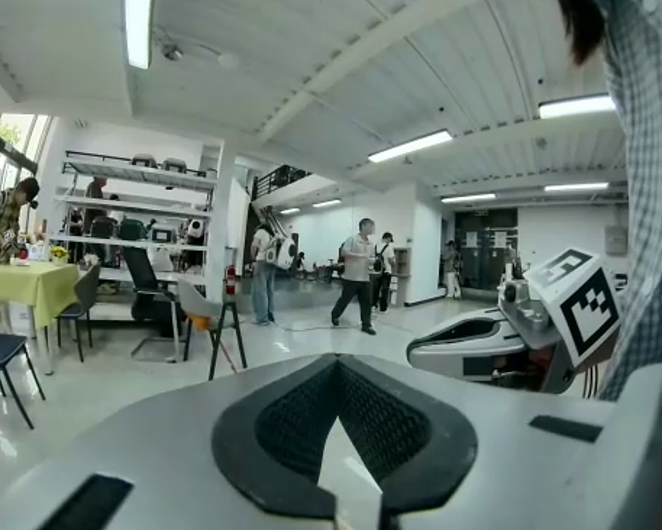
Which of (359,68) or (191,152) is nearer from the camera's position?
(359,68)

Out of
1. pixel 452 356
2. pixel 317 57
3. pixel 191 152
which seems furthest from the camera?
pixel 191 152

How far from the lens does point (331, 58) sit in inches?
61.17

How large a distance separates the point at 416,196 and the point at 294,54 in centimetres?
368.0

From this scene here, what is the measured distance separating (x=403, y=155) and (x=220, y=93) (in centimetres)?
286.3

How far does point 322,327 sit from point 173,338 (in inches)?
71.56

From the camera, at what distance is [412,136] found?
2.770 m

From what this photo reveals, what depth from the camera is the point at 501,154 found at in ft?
9.029

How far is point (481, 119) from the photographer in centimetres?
205.7

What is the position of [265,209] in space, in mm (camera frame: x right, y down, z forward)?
(-2089, -1777, 6691)

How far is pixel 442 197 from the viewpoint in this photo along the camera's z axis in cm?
440.6

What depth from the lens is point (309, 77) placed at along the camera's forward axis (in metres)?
1.820

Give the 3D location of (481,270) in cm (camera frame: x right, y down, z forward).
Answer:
(412.4, 17.3, 530.3)

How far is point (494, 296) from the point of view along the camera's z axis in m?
5.035

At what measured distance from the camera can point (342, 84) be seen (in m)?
1.902

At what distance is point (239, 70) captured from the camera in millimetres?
1666

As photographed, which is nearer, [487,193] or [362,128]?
[362,128]

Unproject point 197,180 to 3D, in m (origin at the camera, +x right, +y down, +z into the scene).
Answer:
(-1.593, -0.998, 2.264)

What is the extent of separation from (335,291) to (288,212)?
371.5cm

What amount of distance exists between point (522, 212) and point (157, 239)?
7366 mm

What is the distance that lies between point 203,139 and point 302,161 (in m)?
1.647

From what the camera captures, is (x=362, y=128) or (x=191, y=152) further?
(x=191, y=152)

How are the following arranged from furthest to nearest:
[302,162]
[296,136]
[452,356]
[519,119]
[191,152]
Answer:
1. [191,152]
2. [302,162]
3. [296,136]
4. [519,119]
5. [452,356]
